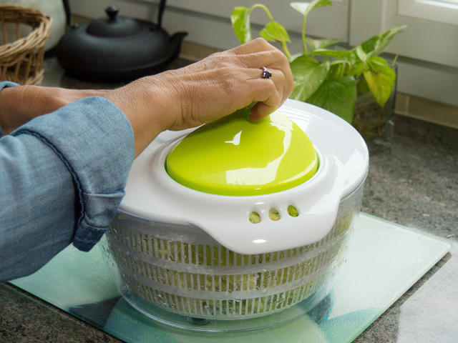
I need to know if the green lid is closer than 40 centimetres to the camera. no
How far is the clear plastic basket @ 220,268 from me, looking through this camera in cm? 77.9 centimetres.
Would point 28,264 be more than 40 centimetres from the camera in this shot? yes
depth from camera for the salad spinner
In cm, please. Roughly 75.4 centimetres from the viewpoint.
